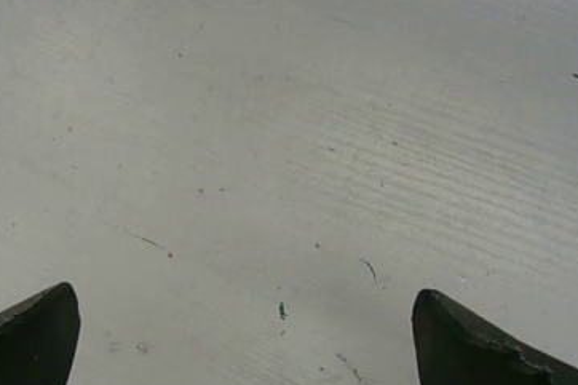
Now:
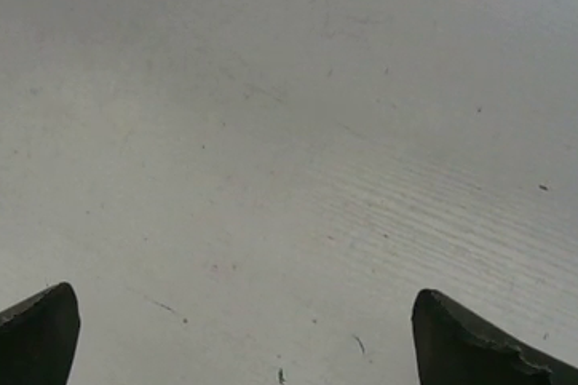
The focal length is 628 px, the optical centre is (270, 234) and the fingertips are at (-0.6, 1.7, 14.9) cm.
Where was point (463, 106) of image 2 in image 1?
out of view
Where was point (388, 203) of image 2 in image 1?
[397, 105]
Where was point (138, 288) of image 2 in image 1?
[115, 221]
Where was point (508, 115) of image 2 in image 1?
out of view
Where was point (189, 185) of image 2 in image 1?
[166, 100]
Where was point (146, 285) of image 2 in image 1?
[124, 217]
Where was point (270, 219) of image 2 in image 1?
[261, 133]
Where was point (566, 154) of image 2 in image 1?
out of view
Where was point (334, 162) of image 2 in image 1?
[331, 61]
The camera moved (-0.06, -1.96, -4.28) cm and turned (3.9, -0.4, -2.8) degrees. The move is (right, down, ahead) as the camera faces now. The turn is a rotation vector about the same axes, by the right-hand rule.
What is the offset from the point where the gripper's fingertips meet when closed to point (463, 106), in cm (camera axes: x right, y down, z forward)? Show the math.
Match in image 1: out of view, so can't triangulate
Depth by eye ≈ 32.6 cm
Right of the camera = (x - centre x) × depth / focal length = (463 - 270) × 32.6 / 628 = 10.0 cm
Down from the camera = (y - centre y) × depth / focal length = (106 - 234) × 32.6 / 628 = -6.6 cm
From the fingertips = (right, down, depth) - fingertips = (10.0, -6.6, 32.6) - (-0.6, 1.7, 14.9) = (10.6, -8.3, 17.7) cm
Would the fingertips close on that exact spot? no
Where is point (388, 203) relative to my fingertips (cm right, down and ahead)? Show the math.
Match in image 1: (397, 105)
Lens distortion: small
Without the rotation = (397, 105) rotated by (-3.9, 0.4, 2.8) degrees = (405, 155)
Parallax in y = 155 - 203 = -48 px
Pixels from centre = 155 - 234 = -79 px
Depth = (focal length × move down - pixels from centre × move ahead) / parallax = (628 × (-1.96) - (-79) × (-4.28)) / (-48) = (-1230.88 - 338.12) / (-48) = -1569 / (-48) = 32.7 cm
Right of the camera = (x - centre x) × depth / focal length = (388 - 270) × 32.7 / 628 = 6.1 cm
Down from the camera = (y - centre y) × depth / focal length = (203 - 234) × 32.7 / 628 = -1.6 cm
From the fingertips = (right, down, depth) - fingertips = (6.1, -1.6, 32.7) - (-0.6, 1.7, 14.9) = (6.7, -3.3, 17.8) cm
Would the fingertips close on that exact spot? no
